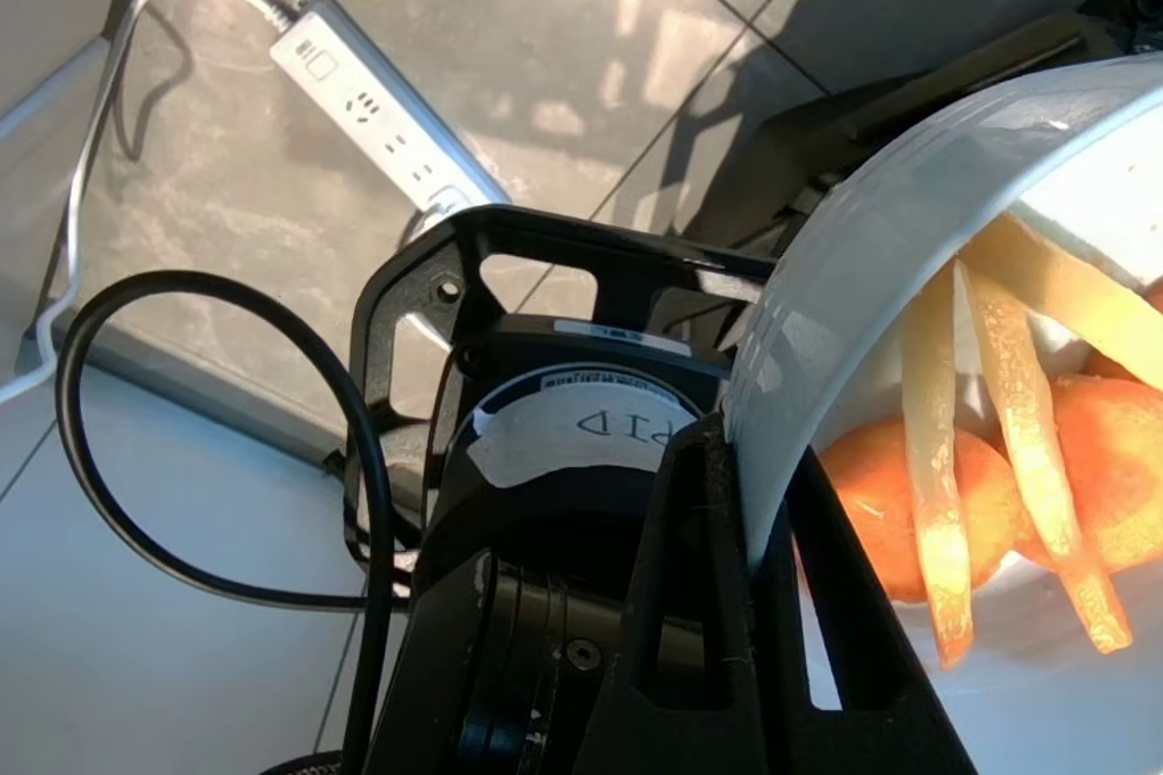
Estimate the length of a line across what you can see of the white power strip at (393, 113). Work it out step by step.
Actual span ≈ 6.6 cm
Opposite edges: (357, 146), (418, 92)
Span in pixels = sqrt((418 - 357)^2 + (146 - 92)^2) = 81 px
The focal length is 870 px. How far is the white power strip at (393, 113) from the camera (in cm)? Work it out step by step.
Distance = focal length * actual span / span in pixels = 870 * 6.6 / 81 = 70.9 cm
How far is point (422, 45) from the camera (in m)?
0.670
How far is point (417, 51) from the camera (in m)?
0.673
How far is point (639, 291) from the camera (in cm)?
26.2
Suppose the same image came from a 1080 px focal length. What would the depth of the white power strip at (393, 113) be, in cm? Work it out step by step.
Distance = focal length * actual span / span in pixels = 1080 * 6.6 / 81 = 88.0 cm
